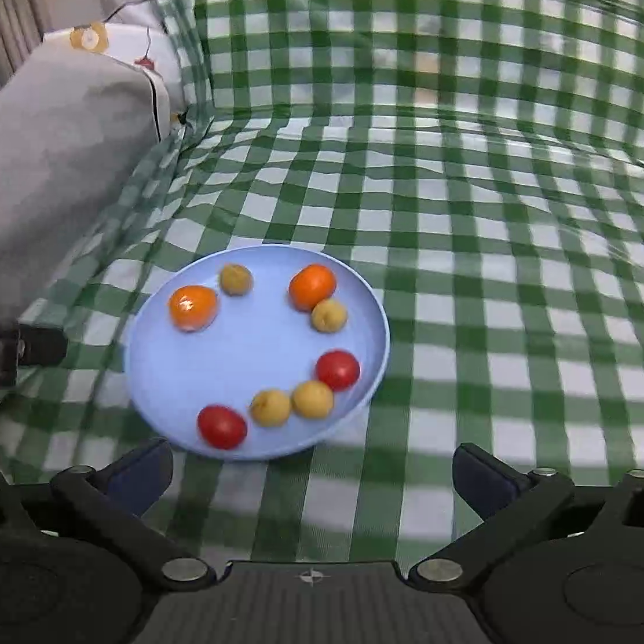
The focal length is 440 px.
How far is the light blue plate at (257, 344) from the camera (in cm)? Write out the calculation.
True size ≈ 19.3 cm
Edge pixels: (127, 377), (388, 328)
Apparent size = sqrt((388 - 127)^2 + (377 - 328)^2) = 266 px
Distance from the camera = focal length * true size / apparent size = 440 * 19.3 / 266 = 31.9 cm
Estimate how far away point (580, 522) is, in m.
0.073
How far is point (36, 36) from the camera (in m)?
0.655
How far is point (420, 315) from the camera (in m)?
0.346
